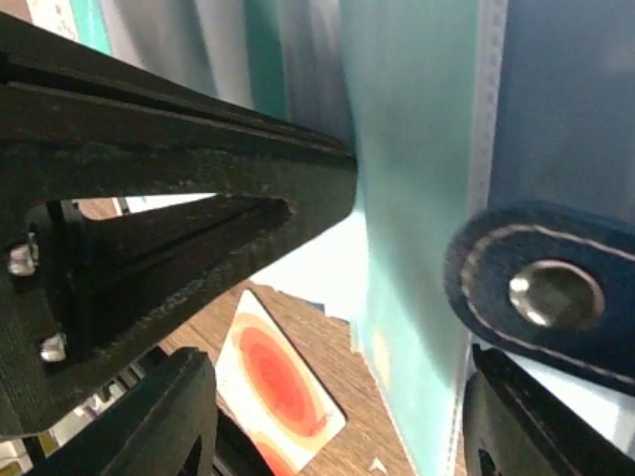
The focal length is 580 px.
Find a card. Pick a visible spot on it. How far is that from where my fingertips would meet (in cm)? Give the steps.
Where the fingertips would meet: pixel (339, 381), depth ≈ 9.5 cm
Card: pixel (268, 388), depth ≈ 21.0 cm
Forward = object depth − fingertip depth = 21.0 − 9.5 = 11.5 cm
Right of the fingertips ≈ -2.4 cm
Down from the fingertips ≈ 4.4 cm
Total distance = √(forward² + right² + down²) = √(11.5² + (-2.4)² + 4.4²) = 12.5 cm
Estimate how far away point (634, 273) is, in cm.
6.0
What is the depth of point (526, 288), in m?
0.07
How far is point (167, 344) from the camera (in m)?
0.29
